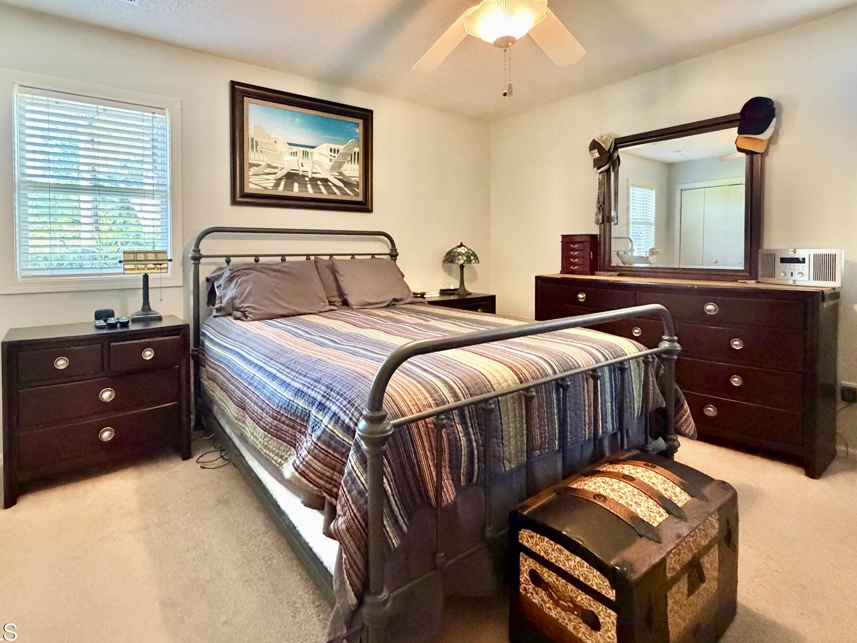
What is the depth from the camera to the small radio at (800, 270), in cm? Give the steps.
Edges: (759, 264), (842, 268)
True span parallel to the image plane ~ 47.3 cm
Span in the image = sqrt((842 - 759)**2 + (268 - 264)**2) = 83 px
Focal length ~ 440 px
Depth = focal length * true span / span in the image = 440 * 47.3 / 83 = 250.7 cm
